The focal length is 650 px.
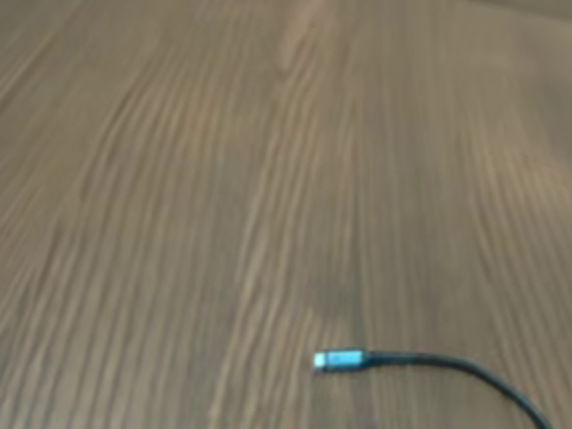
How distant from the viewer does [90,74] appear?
0.558m

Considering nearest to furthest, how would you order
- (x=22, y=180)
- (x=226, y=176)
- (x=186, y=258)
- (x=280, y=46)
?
(x=186, y=258) < (x=22, y=180) < (x=226, y=176) < (x=280, y=46)

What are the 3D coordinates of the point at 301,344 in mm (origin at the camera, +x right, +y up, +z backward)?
(10, -76, -376)

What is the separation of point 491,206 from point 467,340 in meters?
0.143

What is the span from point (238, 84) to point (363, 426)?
0.339 m

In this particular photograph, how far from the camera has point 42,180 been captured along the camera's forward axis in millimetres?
452

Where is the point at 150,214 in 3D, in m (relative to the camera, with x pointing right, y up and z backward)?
(-0.090, -0.001, -0.440)

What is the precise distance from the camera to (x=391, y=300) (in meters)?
0.410

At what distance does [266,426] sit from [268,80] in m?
0.346

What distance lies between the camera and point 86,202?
44.2 centimetres

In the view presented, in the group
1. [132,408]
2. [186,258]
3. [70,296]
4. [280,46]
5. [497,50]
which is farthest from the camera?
[497,50]

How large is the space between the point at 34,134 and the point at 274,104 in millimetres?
193

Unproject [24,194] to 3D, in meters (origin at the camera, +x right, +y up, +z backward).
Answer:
(-0.172, 0.013, -0.439)

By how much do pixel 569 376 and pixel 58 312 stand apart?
1.002 ft

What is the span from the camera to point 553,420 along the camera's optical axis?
0.357m

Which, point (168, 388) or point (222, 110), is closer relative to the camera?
point (168, 388)

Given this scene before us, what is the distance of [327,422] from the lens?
1.111 feet

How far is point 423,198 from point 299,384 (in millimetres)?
201

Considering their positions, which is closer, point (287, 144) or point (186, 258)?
point (186, 258)

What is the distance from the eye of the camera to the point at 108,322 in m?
0.369

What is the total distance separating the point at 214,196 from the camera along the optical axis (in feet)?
1.519

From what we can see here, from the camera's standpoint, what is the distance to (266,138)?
0.525 metres

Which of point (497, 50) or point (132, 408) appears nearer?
point (132, 408)
